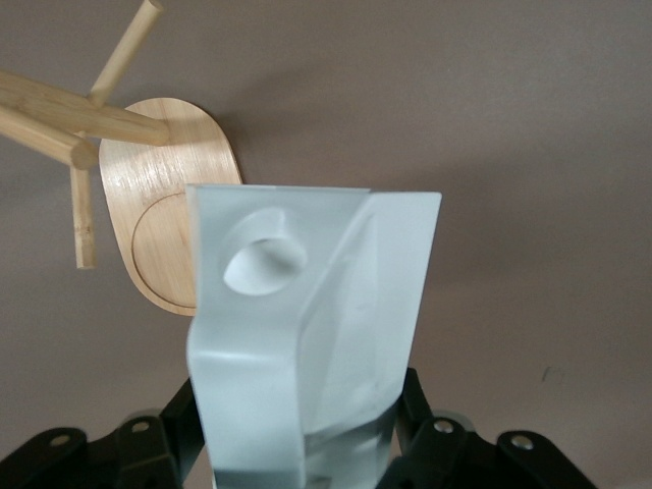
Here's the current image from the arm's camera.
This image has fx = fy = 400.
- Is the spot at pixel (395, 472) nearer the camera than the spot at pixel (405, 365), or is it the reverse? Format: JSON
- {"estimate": "spot at pixel (395, 472)"}
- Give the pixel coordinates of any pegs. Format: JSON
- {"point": [85, 209]}
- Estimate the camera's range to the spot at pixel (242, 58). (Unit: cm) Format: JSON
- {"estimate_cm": 37.7}
